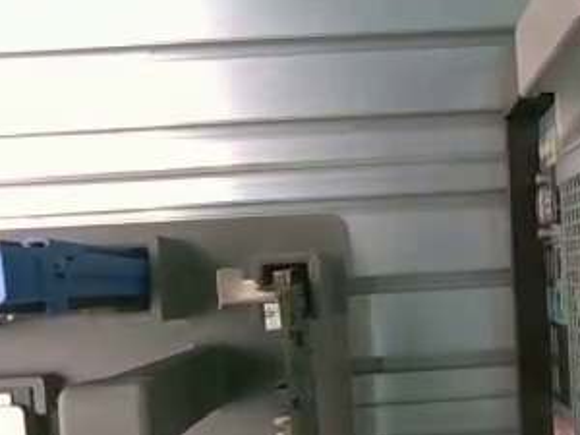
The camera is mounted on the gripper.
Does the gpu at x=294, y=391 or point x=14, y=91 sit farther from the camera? point x=14, y=91
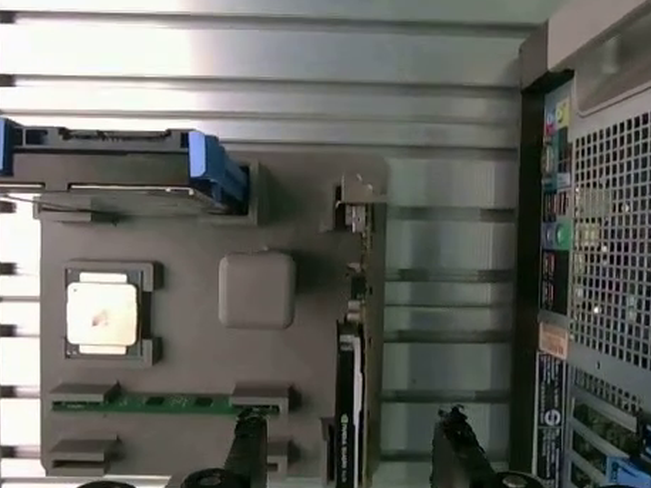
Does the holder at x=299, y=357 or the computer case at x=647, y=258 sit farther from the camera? holder
